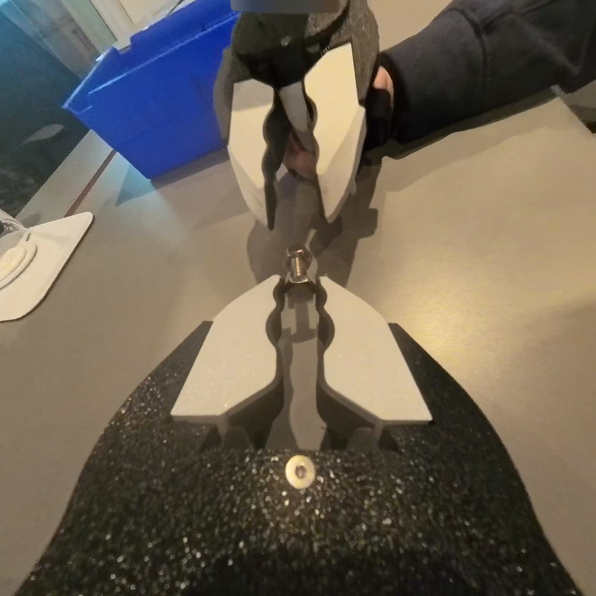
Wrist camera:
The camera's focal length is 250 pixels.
Pixel 431,268 appears at a camera distance of 16.4cm.
Measured from the camera, pixel 213,444 is 6.2cm away.
Measured in 3D, the distance from pixel 431,268 to pixel 372,389 is 12.4cm.
Measured from the camera, pixel 38,307 is 28.4cm away.
The camera sees pixel 83,69 at a depth of 283.0cm.
The scene depth at pixel 590,593 is 8.7cm.
The range from the camera to pixel 244,277 is 21.1cm.
